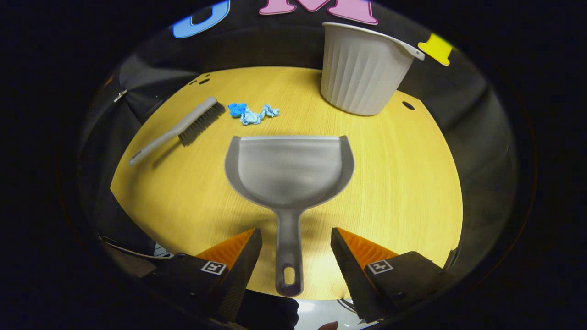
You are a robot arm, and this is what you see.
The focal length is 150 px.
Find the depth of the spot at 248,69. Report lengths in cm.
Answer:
44.3
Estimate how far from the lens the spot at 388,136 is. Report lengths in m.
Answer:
0.278
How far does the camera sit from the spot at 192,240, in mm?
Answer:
182
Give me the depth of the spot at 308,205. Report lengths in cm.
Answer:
19.2
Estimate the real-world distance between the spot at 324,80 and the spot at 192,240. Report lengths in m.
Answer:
0.464
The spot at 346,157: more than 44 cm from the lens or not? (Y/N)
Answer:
N
